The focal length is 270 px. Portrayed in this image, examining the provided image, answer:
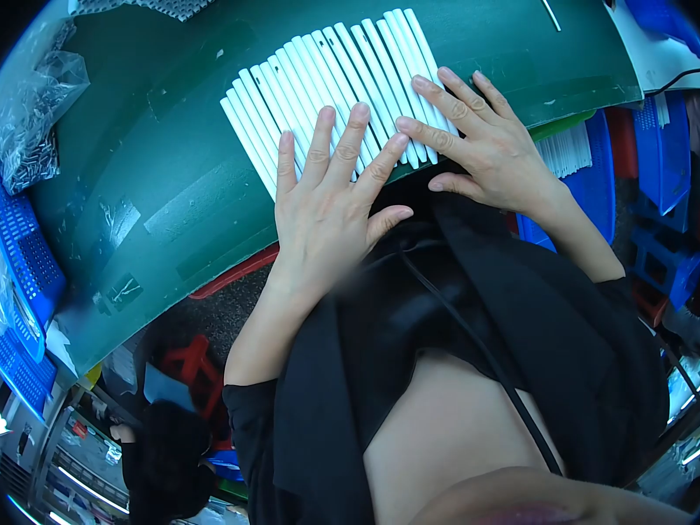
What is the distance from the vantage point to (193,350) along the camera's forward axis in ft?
4.74

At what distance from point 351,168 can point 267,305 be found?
15.5cm

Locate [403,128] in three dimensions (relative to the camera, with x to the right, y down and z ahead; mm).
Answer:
(46, -119, 215)

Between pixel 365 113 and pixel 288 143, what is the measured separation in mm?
72

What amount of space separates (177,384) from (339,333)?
1.40 metres

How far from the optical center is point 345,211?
23.2 centimetres

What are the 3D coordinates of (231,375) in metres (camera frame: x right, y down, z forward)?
(-0.157, 0.145, 0.306)

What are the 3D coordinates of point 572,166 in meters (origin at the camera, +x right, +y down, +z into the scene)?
(0.559, -0.255, 0.478)

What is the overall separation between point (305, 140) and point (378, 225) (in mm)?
105

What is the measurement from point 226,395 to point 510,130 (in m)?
0.45

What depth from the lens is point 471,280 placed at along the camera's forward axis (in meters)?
0.20

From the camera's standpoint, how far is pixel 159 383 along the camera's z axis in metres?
1.08

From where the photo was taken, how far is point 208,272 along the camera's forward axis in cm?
30.1

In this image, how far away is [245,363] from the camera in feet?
0.95

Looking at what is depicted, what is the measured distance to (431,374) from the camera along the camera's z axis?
0.16 metres

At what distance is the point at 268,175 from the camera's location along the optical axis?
0.24 meters

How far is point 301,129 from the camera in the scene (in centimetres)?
22.4
